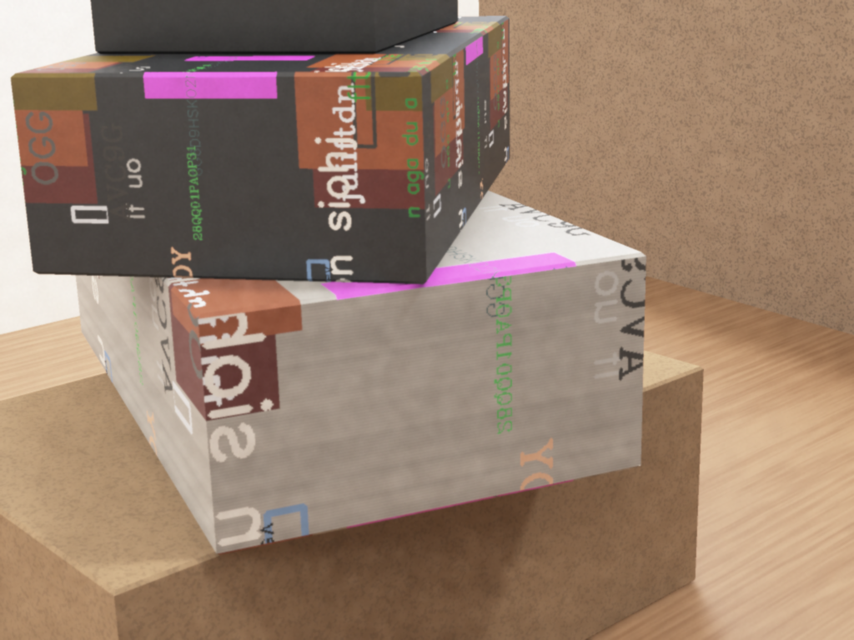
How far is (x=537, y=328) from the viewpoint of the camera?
28.6cm

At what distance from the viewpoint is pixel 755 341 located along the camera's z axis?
24.01 inches

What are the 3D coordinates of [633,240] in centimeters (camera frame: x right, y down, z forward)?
(11.4, -4.4, 72.5)

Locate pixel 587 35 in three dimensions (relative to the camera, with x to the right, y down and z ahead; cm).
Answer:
(8.8, -15.6, 72.4)

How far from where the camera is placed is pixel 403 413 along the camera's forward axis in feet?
0.912

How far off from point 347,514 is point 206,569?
0.103 feet

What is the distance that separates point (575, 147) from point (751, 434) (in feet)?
0.944

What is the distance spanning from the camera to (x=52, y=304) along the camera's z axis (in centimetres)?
294.8

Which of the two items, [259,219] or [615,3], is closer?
[259,219]

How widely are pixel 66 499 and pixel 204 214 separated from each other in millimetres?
76

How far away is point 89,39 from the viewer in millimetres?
2875

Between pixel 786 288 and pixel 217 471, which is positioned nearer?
pixel 217 471

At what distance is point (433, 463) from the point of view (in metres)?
0.284

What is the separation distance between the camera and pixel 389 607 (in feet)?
1.013

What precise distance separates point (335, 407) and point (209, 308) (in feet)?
0.111

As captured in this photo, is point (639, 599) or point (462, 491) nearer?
point (462, 491)

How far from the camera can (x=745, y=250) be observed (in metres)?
0.660

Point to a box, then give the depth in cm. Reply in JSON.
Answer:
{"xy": [384, 379], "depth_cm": 27.4}
